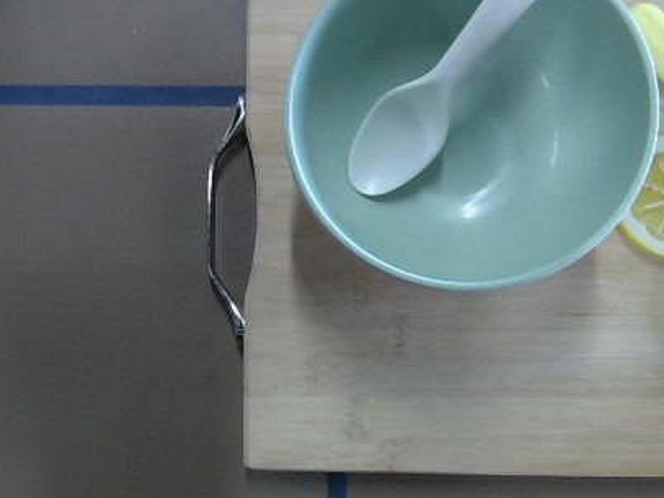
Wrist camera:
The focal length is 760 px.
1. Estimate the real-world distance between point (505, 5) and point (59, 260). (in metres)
roughly 0.232m
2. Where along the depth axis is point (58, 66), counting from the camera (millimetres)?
Maybe 373mm.
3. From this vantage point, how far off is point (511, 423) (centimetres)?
It's about 35.0cm away.
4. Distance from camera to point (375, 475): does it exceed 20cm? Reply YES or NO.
YES
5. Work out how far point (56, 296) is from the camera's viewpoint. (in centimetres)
Point (56, 296) sits about 36.4cm away.
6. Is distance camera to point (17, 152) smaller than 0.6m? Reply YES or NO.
YES
